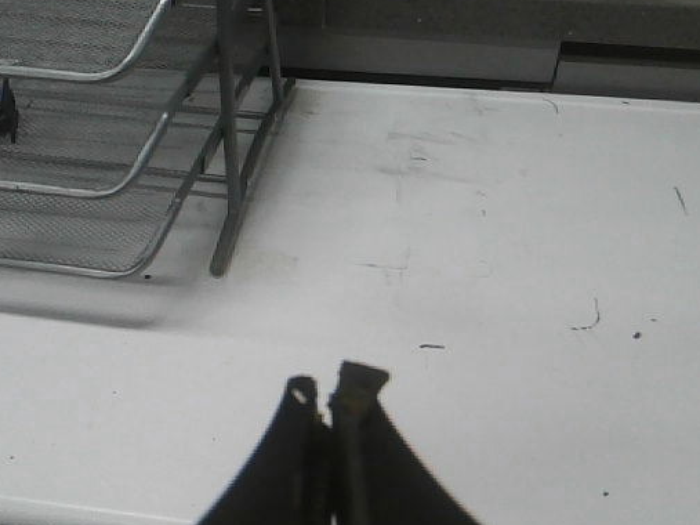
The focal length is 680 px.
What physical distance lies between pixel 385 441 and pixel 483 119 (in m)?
0.582

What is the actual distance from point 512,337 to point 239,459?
0.186 m

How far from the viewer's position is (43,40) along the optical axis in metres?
0.388

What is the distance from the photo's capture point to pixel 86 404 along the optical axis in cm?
38.6

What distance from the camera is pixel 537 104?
65.9 cm

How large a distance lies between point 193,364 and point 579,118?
16.92 inches

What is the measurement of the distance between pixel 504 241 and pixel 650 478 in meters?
0.195

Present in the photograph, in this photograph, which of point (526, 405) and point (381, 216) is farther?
point (381, 216)

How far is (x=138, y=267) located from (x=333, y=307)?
0.421ft

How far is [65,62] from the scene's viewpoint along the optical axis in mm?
367

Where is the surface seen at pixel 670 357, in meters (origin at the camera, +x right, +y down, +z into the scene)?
(0.194, 0.057, 0.429)

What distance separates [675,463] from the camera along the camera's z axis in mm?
374

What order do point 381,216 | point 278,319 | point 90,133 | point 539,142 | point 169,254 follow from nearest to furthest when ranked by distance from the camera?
point 278,319, point 169,254, point 381,216, point 90,133, point 539,142

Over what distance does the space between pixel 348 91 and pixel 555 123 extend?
19.8 centimetres

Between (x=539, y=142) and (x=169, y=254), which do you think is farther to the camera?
(x=539, y=142)

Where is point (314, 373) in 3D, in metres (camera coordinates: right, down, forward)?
(-0.022, 0.067, 0.410)

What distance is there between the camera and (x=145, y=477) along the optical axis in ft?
1.165

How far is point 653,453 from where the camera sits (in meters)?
0.377

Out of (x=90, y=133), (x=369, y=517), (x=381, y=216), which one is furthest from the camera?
(x=90, y=133)

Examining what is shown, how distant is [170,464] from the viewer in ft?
1.185

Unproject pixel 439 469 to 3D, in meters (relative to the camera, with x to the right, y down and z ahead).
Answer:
(0.047, 0.108, 0.366)

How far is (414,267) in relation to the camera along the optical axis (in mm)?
483

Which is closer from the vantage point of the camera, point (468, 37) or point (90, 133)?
point (90, 133)
